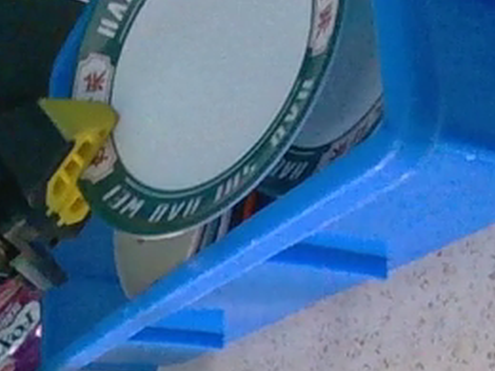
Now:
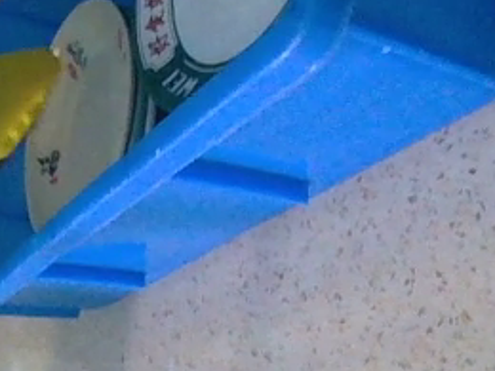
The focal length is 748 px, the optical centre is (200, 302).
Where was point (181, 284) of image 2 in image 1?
[260, 345]
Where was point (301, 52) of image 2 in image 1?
[395, 164]
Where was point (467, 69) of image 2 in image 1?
out of view
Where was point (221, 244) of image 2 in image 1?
[301, 309]
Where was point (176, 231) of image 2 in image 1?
[260, 299]
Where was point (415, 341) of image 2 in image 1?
out of view
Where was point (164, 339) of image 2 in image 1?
out of view
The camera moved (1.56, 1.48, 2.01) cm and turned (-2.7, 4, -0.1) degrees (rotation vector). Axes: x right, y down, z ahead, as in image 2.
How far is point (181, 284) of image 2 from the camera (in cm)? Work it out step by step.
Match in image 1: (260, 345)
Lens distortion: small
With the camera's turn undone = (260, 345) rotated by (2.7, -4, 0.1) degrees = (208, 310)
Parallax in x = 208 - 181 = 27 px
Pixels from centre = 208 - 200 = 8 px
Depth = (focal length * move right - pixels from centre * move ahead) / parallax = (748 * 1.56 - 8 * 2.01) / 27 = (1166.88 - 16.08) / 27 = 1150.8 / 27 = 42.6 cm
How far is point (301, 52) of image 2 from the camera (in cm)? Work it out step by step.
Match in image 1: (395, 164)
Lens distortion: small
With the camera's turn undone = (395, 164) rotated by (2.7, -4, 0.1) degrees = (342, 130)
Parallax in y = 130 - 52 = 78 px
Pixels from centre = 130 - 302 = -172 px
Depth = (focal length * move down - pixels from centre * move ahead) / parallax = (748 * 1.48 - (-172) * 2.01) / 78 = (1107.04 - (-345.72)) / 78 = 1452.76 / 78 = 18.6 cm
